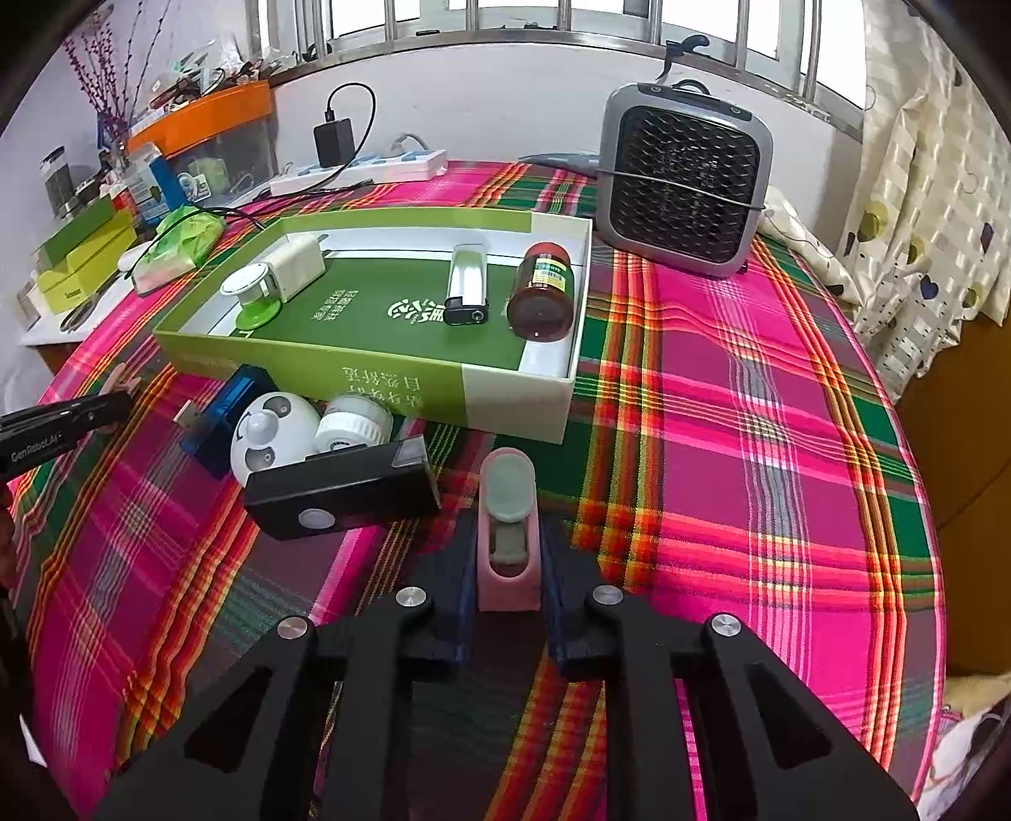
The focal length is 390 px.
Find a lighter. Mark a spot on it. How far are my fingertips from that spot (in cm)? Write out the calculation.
Where the fingertips would meet: pixel (506, 531), depth ~ 12.9 cm
Lighter: pixel (467, 285), depth ~ 20.2 cm
Forward = object depth - fingertip depth = 20.2 - 12.9 = 7.3 cm
Right of the fingertips ~ -2.0 cm
Down from the fingertips ~ -11.2 cm
Straight-line distance = sqrt(forward**2 + right**2 + down**2) = sqrt(7.3**2 + (-2.0)**2 + (-11.2)**2) = 13.5 cm
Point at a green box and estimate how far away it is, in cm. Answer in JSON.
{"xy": [380, 372], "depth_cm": 13.9}
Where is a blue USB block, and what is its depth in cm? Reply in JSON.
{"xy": [220, 417], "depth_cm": 13.5}
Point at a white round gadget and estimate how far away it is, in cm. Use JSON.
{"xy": [270, 443], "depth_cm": 12.8}
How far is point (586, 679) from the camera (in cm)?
6.7
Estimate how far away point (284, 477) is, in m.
0.111
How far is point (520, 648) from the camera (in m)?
0.103
